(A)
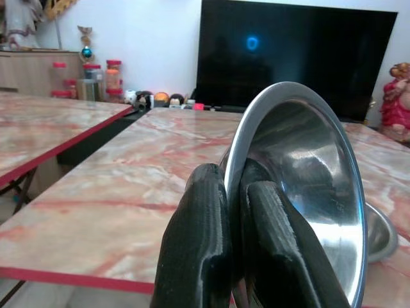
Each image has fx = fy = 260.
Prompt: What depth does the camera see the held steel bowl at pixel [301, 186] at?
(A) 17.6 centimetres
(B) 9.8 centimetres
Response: A

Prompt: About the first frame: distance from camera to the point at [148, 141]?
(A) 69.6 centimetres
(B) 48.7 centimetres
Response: A

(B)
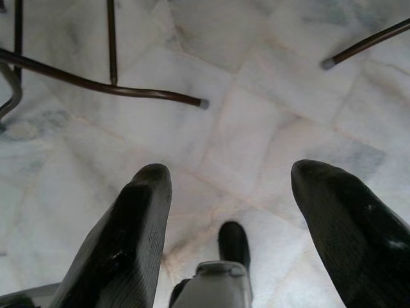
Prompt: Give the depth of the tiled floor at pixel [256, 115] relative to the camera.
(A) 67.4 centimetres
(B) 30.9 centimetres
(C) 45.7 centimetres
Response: A

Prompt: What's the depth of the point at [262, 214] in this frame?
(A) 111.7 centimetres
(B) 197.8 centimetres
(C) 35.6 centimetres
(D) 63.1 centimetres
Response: D

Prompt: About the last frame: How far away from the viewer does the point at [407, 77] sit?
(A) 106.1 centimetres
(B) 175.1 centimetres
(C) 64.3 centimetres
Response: C

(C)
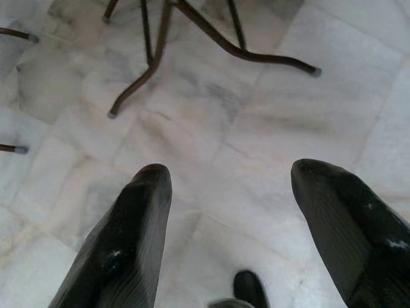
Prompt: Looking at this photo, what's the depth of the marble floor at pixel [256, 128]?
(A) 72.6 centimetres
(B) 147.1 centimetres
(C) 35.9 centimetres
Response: A

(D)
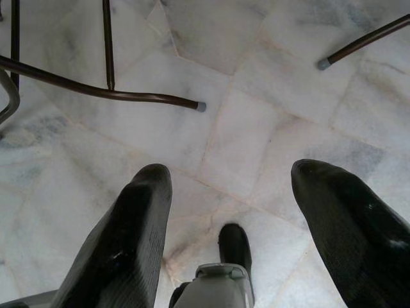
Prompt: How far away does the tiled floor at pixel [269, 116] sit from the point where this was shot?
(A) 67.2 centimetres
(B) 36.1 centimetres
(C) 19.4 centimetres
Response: A

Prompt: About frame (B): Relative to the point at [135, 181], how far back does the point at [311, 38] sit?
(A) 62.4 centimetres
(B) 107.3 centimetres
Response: A

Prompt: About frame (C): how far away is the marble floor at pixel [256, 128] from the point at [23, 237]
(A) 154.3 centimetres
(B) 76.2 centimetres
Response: B

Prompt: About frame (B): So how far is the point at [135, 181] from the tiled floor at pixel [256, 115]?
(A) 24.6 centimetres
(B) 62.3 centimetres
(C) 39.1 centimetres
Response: B

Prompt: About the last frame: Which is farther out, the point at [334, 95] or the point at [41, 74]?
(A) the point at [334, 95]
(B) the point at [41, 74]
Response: A

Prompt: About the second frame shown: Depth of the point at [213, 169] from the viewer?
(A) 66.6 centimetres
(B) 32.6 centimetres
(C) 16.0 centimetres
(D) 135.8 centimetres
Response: A

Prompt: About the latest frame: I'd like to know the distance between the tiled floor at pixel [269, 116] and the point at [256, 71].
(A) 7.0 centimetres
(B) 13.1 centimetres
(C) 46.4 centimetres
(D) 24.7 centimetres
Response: B

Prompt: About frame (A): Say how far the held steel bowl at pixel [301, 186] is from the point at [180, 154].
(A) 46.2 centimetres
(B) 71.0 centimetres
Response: A

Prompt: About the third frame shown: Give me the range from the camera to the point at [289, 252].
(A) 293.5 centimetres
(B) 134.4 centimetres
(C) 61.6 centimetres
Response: C

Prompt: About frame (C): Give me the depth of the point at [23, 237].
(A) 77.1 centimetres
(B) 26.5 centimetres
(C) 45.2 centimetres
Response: A

